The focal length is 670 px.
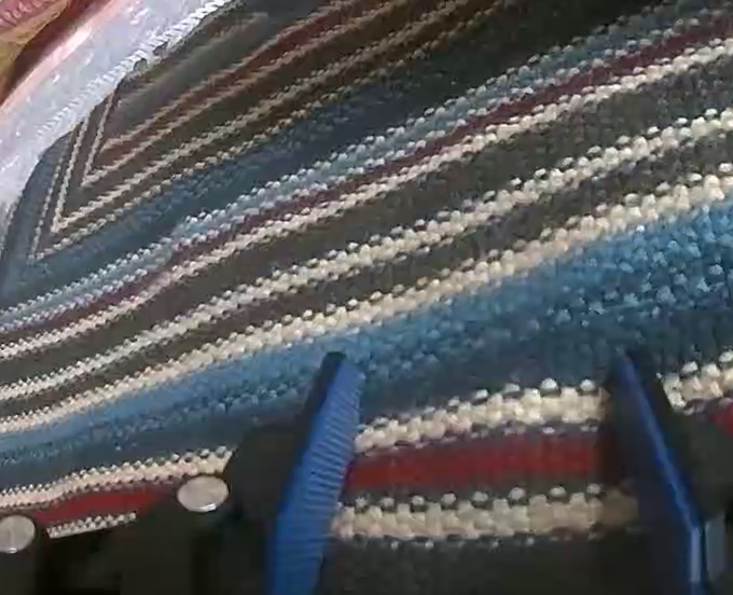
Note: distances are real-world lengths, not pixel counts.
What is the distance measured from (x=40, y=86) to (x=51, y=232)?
1.458 feet

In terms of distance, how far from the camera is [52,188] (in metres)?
0.388

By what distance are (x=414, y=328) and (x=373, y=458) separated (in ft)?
0.105

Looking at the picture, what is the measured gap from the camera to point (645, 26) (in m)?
0.148

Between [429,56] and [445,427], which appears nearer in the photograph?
[445,427]

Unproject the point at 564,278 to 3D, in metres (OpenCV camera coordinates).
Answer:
(0.041, -0.004, 0.135)

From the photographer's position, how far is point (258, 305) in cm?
19.8

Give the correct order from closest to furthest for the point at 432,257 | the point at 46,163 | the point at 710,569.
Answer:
1. the point at 710,569
2. the point at 432,257
3. the point at 46,163

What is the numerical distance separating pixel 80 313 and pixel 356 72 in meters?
0.166

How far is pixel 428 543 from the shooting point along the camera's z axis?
128 millimetres

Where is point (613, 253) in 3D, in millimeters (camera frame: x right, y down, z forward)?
(50, -8, 129)

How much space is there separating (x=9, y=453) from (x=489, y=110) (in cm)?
26.3

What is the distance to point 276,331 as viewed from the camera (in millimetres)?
188

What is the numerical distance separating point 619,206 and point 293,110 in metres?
0.141

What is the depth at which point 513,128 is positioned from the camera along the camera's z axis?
6.41 inches

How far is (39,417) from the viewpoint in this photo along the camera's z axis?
26.8 cm

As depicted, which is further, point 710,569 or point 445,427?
point 445,427

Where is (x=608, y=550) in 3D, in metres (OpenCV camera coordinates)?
(0.040, 0.045, 0.104)

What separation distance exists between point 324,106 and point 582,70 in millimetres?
99

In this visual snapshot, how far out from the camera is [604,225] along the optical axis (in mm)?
133

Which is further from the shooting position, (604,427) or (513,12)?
(513,12)

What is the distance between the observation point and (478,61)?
0.182 meters

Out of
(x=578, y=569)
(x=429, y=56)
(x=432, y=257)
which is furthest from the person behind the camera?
(x=429, y=56)
